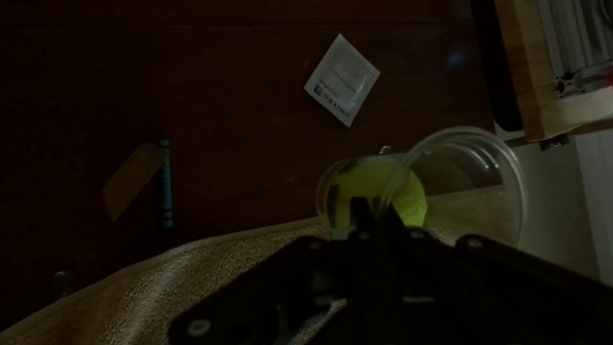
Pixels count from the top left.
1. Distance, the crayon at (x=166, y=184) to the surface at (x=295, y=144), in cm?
12.7 cm
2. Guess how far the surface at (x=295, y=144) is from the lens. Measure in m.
0.352 m
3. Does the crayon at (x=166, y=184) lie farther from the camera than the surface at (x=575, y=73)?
No
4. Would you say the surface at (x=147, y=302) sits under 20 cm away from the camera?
No
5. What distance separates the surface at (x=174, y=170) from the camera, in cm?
30.2 cm
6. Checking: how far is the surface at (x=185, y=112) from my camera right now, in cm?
30.9 cm
